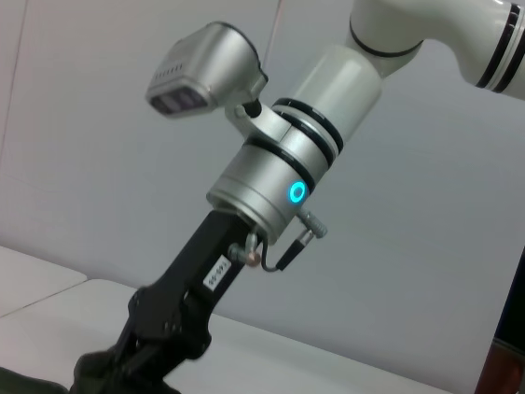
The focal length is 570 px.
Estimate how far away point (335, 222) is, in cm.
77.7
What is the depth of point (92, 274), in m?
0.879
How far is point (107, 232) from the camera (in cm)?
86.1
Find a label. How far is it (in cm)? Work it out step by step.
Position in the image: (221, 267)
Opposite edges: (207, 286), (227, 259)
Size in the image = √((227 - 207)² + (286 - 259)²) = 34 px
Actual size ≈ 2.4 cm
Distance = focal length · actual size / size in the image = 570 · 2.4 / 34 = 40.2 cm
